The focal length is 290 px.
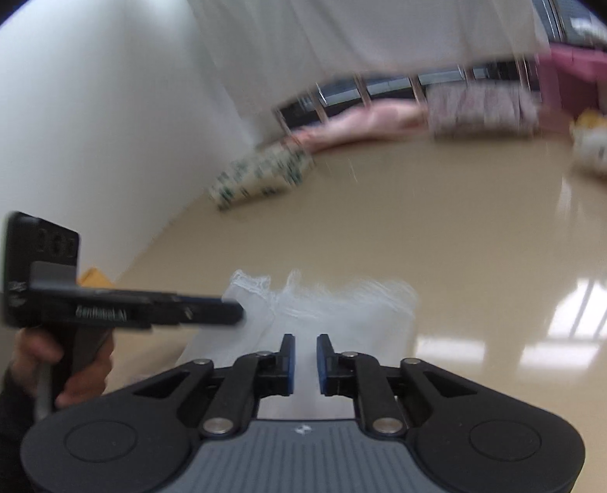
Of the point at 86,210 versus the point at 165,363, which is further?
the point at 86,210

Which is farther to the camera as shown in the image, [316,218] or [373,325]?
[316,218]

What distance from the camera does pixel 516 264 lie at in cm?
18.1

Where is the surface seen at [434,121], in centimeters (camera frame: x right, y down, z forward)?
(20.5, -20.2, 39.5)

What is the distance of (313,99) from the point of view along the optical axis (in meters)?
0.71

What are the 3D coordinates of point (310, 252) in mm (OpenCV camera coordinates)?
(7, 6, 307)

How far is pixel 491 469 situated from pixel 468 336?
0.482 feet

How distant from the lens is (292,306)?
229 mm

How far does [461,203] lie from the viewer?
10.52 inches

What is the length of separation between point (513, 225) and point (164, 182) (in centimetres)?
70.9

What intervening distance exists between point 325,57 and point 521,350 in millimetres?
631

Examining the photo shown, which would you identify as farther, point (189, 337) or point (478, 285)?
point (189, 337)

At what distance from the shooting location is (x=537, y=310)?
144 millimetres

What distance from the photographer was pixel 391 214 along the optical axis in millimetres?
302

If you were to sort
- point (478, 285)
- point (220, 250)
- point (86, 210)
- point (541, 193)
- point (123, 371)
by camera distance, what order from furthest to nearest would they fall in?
point (86, 210) → point (220, 250) → point (123, 371) → point (541, 193) → point (478, 285)

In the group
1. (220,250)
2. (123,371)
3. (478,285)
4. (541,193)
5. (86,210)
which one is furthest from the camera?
(86,210)

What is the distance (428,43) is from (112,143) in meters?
0.72

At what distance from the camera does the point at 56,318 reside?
119 millimetres

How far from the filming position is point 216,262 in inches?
15.05

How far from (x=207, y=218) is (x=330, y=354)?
50.0cm

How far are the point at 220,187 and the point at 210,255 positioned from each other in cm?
16.9

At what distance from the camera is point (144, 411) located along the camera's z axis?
0.168ft

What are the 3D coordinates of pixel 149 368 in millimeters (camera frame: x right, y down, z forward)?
(-167, 128, 260)
